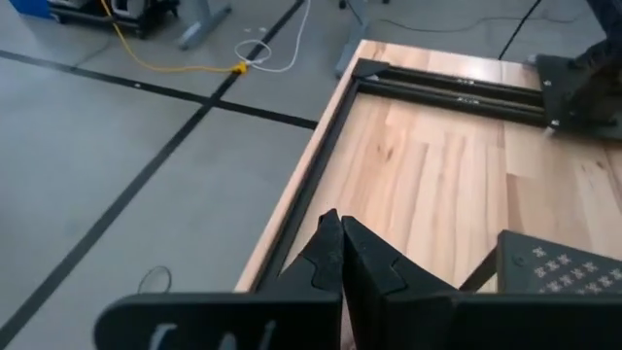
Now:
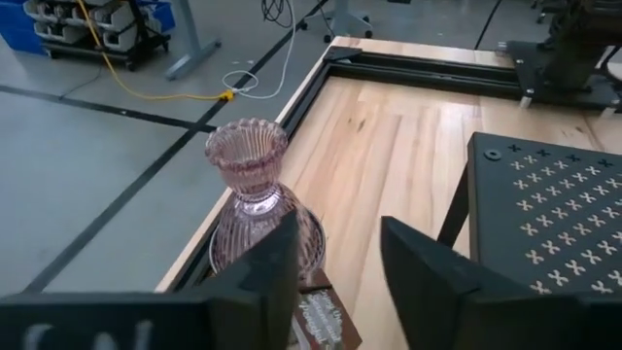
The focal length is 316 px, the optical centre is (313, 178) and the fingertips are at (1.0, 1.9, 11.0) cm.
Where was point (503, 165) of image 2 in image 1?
[528, 272]
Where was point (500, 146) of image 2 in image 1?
[526, 248]
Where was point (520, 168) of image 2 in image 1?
[542, 275]
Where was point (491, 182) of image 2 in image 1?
[517, 289]
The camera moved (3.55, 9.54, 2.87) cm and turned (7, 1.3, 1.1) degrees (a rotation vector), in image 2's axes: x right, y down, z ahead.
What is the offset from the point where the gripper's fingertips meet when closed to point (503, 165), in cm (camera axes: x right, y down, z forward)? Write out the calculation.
Match in image 1: (528, 272)
Lens distortion: small
Without the rotation = (528, 272) rotated by (-7, -1.3, -1.1) degrees = (529, 310)
Disparity in y = 310 − 165 = 145 px
Pixels from centre = 310 − 178 = 132 px
Depth = (focal length × move down − pixels from centre × move ahead) ÷ disparity = (316 × 9.54 − 132 × 2.87) ÷ 145 = (3014.64 − 378.84) ÷ 145 = 2635.8 ÷ 145 = 18.2 cm
Right of the camera = (x − centre x) × depth ÷ focal length = (503 − 313) × 18.2 ÷ 316 = 10.9 cm
Down from the camera = (y − centre y) × depth ÷ focal length = (165 − 178) × 18.2 ÷ 316 = -0.7 cm
Offset = (right, down, depth) − fingertips = (10.9, -0.7, 18.2) − (1.0, 1.9, 11.0) = (9.9, -2.6, 7.2) cm
Between the fingers? no
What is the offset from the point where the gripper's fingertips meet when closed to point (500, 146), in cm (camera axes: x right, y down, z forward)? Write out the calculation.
Match in image 1: (526, 248)
Lens distortion: small
Without the rotation = (526, 248) rotated by (-7, -1.3, -1.1) degrees = (524, 284)
Disparity in y = 284 − 146 = 138 px
Pixels from centre = 284 − 178 = 106 px
Depth = (focal length × move down − pixels from centre × move ahead) ÷ disparity = (316 × 9.54 − 106 × 2.87) ÷ 138 = (3014.64 − 304.22) ÷ 138 = 2710.42 ÷ 138 = 19.6 cm
Right of the camera = (x − centre x) × depth ÷ focal length = (500 − 313) × 19.6 ÷ 316 = 11.6 cm
Down from the camera = (y − centre y) × depth ÷ focal length = (146 − 178) × 19.6 ÷ 316 = -2.0 cm
Offset = (right, down, depth) − fingertips = (11.6, -2.0, 19.6) − (1.0, 1.9, 11.0) = (10.6, -3.9, 8.6) cm
Between the fingers? no
